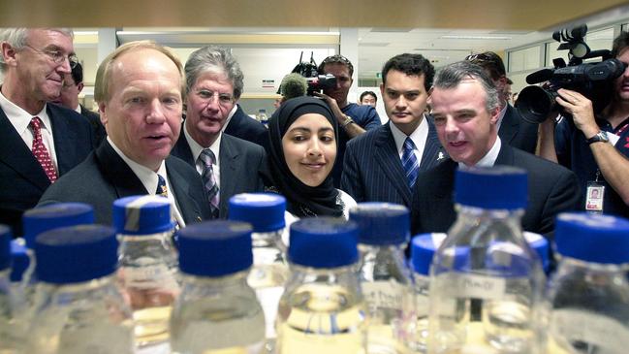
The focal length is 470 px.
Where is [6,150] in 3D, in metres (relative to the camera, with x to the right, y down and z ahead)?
(-1.18, -0.10, 1.79)

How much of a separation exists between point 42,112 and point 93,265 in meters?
1.92

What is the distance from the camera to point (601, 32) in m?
9.15

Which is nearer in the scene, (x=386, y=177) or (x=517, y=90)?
(x=386, y=177)

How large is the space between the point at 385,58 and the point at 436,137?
1254cm

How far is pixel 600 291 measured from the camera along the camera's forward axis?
1.56 ft

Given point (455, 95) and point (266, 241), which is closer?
point (266, 241)

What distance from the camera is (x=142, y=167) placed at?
1.22m

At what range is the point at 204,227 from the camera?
483 millimetres

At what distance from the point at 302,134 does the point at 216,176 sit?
1.96 ft

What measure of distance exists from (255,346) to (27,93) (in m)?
1.94

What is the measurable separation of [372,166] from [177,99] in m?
1.23

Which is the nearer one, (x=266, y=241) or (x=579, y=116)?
(x=266, y=241)

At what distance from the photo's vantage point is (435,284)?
53 cm

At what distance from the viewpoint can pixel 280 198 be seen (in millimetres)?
671

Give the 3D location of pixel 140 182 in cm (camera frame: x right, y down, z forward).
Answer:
(-43, 1, 117)

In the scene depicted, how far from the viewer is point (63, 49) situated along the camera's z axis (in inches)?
81.0

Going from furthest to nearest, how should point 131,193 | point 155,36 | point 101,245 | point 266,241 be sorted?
1. point 155,36
2. point 131,193
3. point 266,241
4. point 101,245

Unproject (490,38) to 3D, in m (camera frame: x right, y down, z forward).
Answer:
(4.08, -3.20, 10.83)

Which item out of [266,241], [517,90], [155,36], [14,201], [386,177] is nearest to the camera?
[266,241]

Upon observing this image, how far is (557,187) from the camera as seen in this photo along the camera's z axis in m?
1.54

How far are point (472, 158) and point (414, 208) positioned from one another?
33cm

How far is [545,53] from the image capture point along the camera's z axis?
39.1ft
